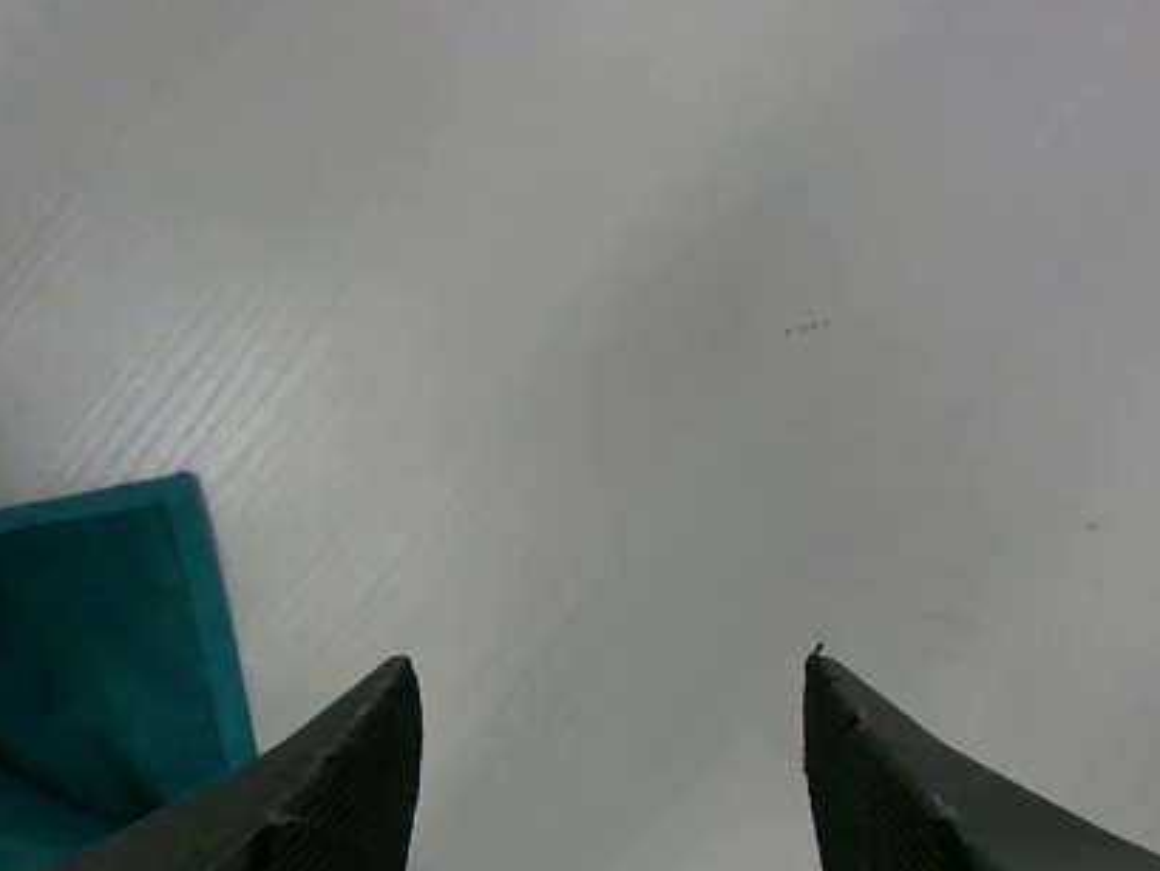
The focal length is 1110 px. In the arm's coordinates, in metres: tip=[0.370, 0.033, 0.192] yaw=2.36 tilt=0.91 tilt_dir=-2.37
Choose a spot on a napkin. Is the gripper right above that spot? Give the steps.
Napkin: pixel (29, 648)
Where the gripper would land: (598, 633)
Gap right in the picture ≈ -0.171 m
Gap up in the picture ≈ -0.004 m
Picture right, in the arm's axes = (cos(yaw), sin(yaw)) = (cos(2.36), sin(2.36)) = (-0.710, 0.704)
Picture up, in the arm's axes = (-sin(yaw), cos(yaw)) = (-0.704, -0.710)
Move = gap right * picture right + gap up * picture up = -0.171 * (-0.710, 0.704) + (-0.004) * (-0.704, -0.710) = (0.124, -0.118) m
Target = tip + move = (0.370, 0.033) + (0.124, -0.118) = (0.494, -0.085) m
Distance to move = sqrt(0.124^2 + (-0.118)^2) = 0.171 m
Lined up (within 0.02 m)? 0.171 >= 0.02, so no
